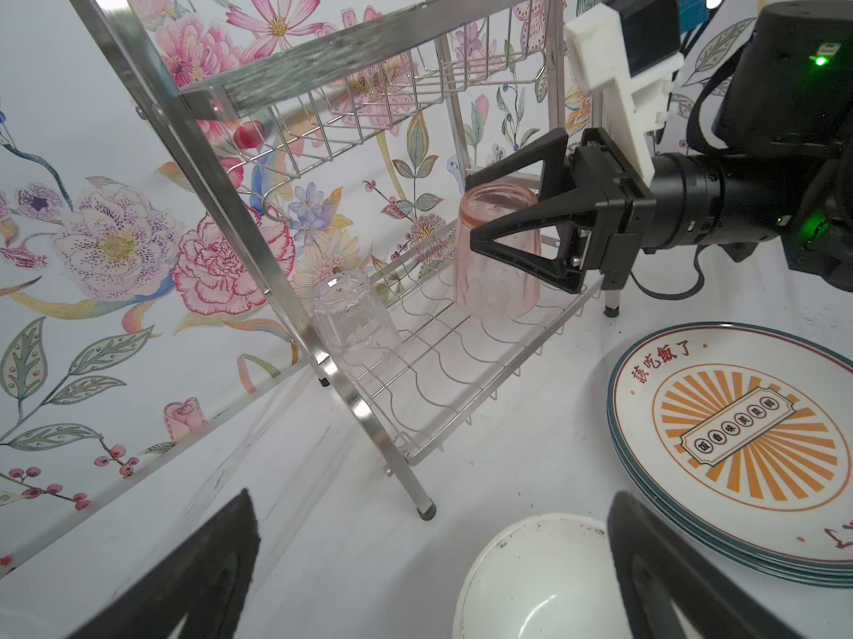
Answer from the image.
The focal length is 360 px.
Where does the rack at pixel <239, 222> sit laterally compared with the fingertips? Left 10.8 cm
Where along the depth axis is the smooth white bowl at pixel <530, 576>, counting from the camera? About 22.4 cm
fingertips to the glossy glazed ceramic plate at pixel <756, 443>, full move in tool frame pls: Right 26.0 cm, down 12.9 cm, forward 14.6 cm
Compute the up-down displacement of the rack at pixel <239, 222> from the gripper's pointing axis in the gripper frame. Up 3.8 cm
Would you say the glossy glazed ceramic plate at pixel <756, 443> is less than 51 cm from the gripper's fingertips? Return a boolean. True
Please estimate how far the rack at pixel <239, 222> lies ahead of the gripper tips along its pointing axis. About 14.5 cm
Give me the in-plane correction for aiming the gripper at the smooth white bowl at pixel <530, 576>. Right 6.2 cm, down 15.1 cm
